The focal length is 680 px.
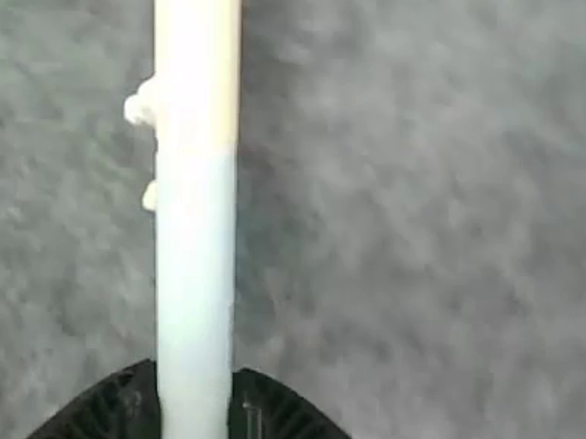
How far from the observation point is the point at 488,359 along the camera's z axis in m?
0.14

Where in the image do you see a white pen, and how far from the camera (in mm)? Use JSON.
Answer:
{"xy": [195, 141], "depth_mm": 102}

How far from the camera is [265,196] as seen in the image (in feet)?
0.41

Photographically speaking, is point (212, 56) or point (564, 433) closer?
point (212, 56)

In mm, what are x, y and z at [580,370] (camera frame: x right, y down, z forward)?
(59, 31, 142)

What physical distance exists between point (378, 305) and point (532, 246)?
0.101 feet

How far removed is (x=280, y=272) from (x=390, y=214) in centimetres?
2.3

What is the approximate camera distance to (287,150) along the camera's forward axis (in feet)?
0.40

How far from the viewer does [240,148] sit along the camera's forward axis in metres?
0.12

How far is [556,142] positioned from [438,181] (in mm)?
22

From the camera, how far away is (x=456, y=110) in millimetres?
124

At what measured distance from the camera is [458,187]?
5.04 inches

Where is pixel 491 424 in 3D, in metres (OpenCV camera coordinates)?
(0.042, 0.043, 0.144)

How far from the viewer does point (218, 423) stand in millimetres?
117

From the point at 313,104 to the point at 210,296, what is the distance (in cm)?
3.8

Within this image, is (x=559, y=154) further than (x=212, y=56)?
Yes

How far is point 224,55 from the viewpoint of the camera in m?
0.10

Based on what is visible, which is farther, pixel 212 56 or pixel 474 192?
pixel 474 192
